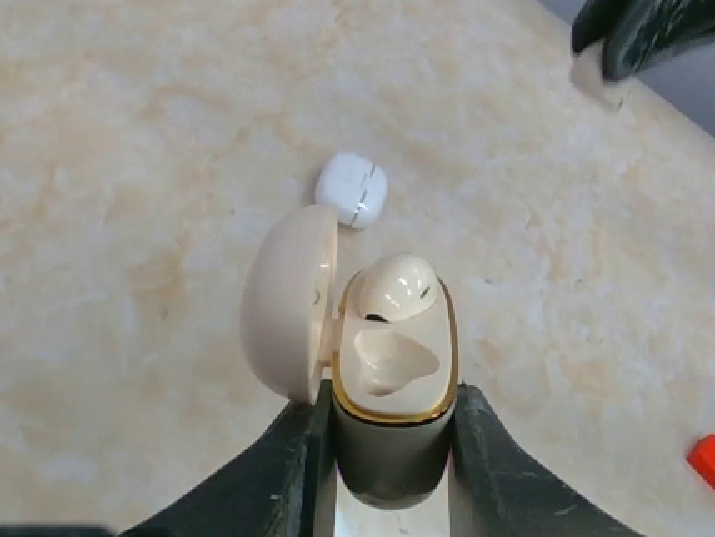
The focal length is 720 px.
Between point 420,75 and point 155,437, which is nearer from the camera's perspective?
point 155,437

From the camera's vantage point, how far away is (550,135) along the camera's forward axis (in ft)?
2.065

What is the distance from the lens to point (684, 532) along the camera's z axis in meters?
0.439

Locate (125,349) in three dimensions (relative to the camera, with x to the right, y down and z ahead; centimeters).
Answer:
(-12.0, 4.3, 37.9)

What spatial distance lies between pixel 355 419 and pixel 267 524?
4.5 cm

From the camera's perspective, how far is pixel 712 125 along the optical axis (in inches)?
31.21

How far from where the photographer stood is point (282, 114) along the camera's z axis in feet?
1.714

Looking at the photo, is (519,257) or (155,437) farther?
(519,257)

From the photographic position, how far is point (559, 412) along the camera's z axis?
1.505 ft

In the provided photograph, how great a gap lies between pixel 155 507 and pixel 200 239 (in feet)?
0.532

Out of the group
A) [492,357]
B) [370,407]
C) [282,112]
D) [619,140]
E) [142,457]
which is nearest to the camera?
[370,407]

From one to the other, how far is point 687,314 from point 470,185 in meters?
0.203

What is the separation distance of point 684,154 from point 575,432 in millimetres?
370

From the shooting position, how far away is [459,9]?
2.271ft

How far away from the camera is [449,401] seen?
12.3cm

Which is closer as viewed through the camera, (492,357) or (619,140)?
(492,357)

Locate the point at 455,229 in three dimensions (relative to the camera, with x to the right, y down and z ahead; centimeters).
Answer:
(7.1, -2.8, 51.9)

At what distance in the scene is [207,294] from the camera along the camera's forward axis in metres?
0.415

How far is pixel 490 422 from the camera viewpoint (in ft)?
0.384

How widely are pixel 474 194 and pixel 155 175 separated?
0.767 feet

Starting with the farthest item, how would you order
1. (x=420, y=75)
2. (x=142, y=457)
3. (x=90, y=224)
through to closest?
(x=420, y=75) → (x=90, y=224) → (x=142, y=457)

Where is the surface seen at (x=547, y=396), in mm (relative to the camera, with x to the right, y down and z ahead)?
(124, 83, 462)

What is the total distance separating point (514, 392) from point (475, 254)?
0.109 m
